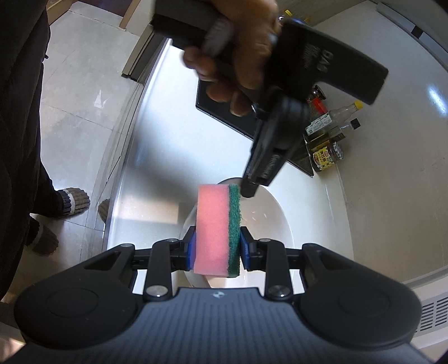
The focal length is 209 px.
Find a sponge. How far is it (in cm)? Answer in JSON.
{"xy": [214, 229], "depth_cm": 13.0}
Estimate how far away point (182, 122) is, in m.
0.337
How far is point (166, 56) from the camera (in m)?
0.378
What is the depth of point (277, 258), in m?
0.079
